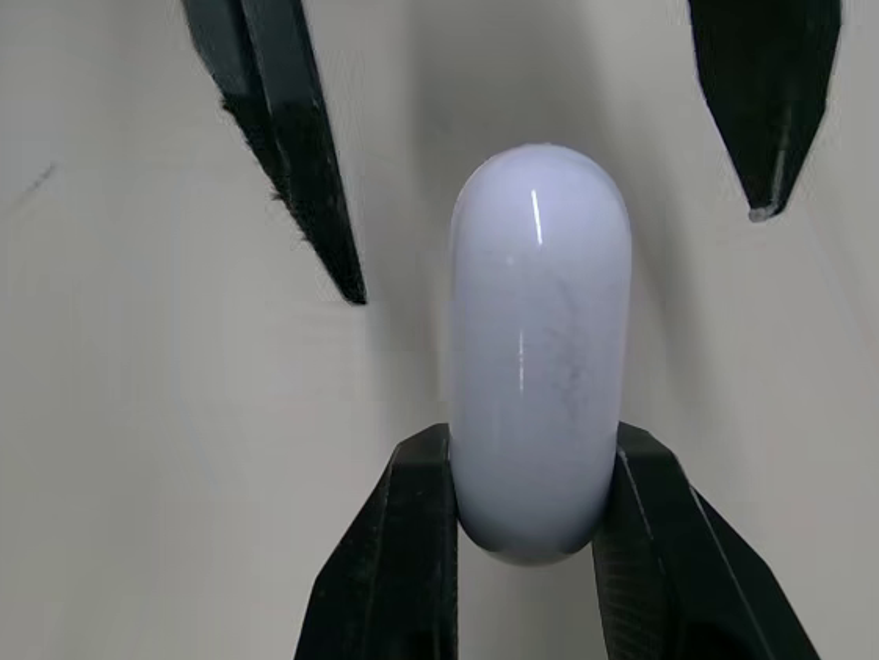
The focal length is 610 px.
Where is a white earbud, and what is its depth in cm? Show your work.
Location: (539, 223)
Opposite edges: (535, 562), (543, 146)
Size in the image = √((543 − 535)² + (562 − 146)²) = 416 px
Real size ≈ 5.0 cm
Distance from the camera = focal length × real size ÷ size in the image = 610 × 5.0 ÷ 416 = 7.3 cm
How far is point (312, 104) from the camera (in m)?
0.078
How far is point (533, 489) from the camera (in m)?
0.071
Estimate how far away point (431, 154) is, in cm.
19.2
